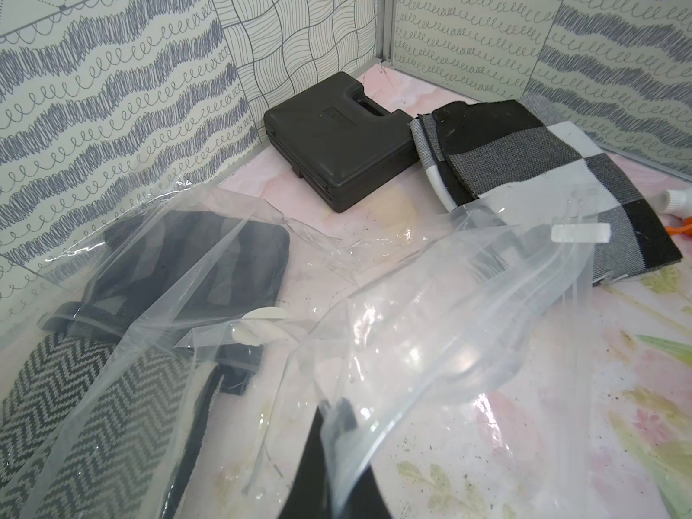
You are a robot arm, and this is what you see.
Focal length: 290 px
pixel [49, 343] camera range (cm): 33.5
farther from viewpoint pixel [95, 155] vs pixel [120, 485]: pixel [95, 155]
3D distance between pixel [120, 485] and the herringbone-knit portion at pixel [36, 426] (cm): 12.0
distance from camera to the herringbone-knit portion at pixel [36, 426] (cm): 29.6
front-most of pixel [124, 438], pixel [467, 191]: pixel [124, 438]
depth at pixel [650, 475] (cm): 28.8
